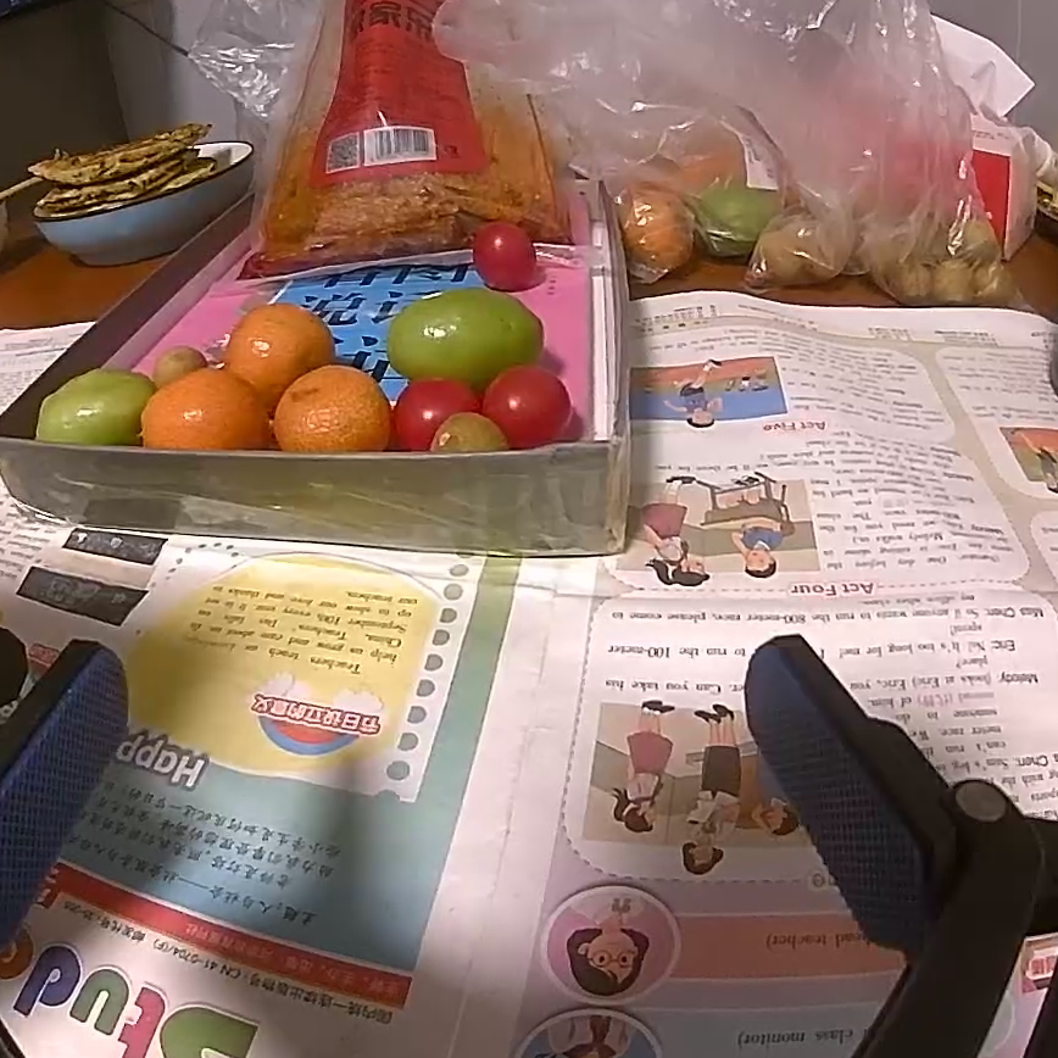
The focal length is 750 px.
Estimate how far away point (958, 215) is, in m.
0.300
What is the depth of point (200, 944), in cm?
12.8
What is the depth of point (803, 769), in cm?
8.6
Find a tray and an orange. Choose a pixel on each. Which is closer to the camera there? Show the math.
Tray: pixel (560, 497), depth ~ 20.4 cm
Orange: pixel (329, 408), depth ~ 23.2 cm
Depths: 20.4 < 23.2
Closer: tray
